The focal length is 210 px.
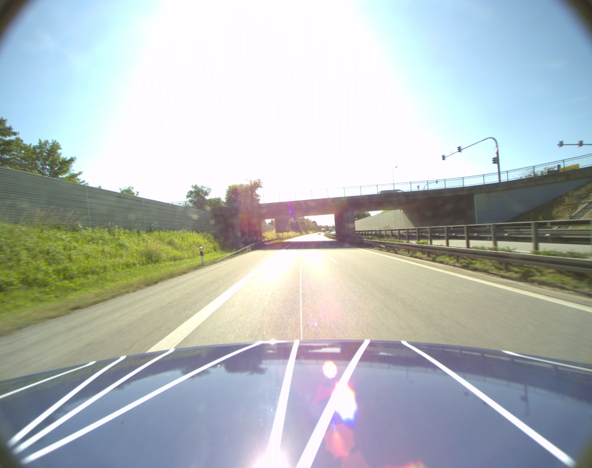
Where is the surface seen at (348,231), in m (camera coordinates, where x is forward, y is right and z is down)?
(32.75, 8.07, -0.71)

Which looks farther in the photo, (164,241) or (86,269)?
(164,241)

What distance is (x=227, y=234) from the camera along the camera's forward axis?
32226 millimetres

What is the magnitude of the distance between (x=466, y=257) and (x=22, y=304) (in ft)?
46.7

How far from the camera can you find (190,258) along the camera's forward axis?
15.6 meters

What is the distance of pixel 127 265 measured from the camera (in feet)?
34.3

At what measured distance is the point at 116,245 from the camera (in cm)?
1174

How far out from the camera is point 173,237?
1609 centimetres

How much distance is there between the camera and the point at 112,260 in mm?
10286

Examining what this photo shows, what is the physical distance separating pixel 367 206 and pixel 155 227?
90.2ft

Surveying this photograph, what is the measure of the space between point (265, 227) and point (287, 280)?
54.0 metres

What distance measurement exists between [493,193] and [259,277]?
31.7 meters

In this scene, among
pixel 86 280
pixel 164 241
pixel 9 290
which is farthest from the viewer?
pixel 164 241

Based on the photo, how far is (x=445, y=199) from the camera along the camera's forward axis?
29.4 metres

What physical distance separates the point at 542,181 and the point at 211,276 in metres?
34.4

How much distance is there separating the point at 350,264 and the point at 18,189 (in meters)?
15.4

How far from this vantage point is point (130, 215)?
14.7 metres

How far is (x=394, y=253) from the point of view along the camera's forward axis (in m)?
14.2

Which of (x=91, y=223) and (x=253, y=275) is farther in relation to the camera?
(x=91, y=223)

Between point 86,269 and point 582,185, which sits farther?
point 582,185

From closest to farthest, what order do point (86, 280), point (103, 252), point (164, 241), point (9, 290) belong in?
point (9, 290) → point (86, 280) → point (103, 252) → point (164, 241)

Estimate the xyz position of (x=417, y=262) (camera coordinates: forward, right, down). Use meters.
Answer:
(10.85, 6.27, 1.34)

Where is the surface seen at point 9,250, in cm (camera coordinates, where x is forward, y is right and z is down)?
(721, -998, 50)
